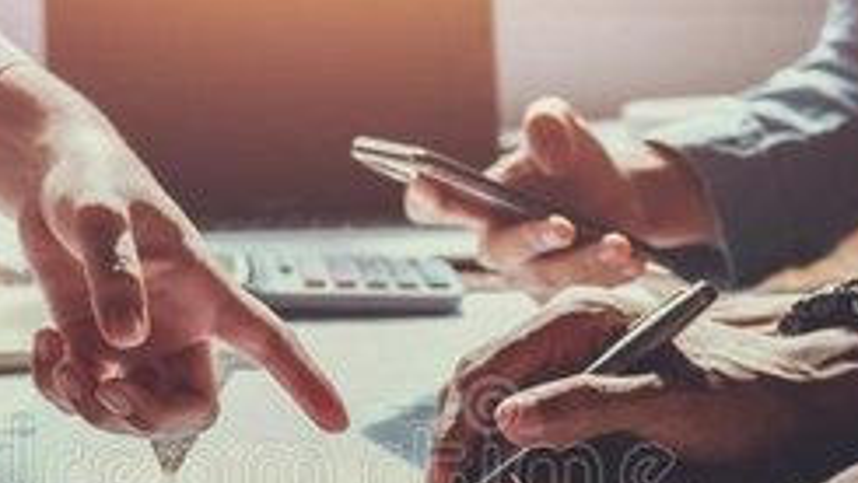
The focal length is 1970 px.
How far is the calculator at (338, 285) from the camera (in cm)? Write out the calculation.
Endpoints: (230, 276), (459, 276)
True span ≈ 13.1 cm
Span in the image = 459 − 230 = 229 px
Depth = focal length × true span / span in the image = 1970 × 13.1 / 229 = 112.7 cm
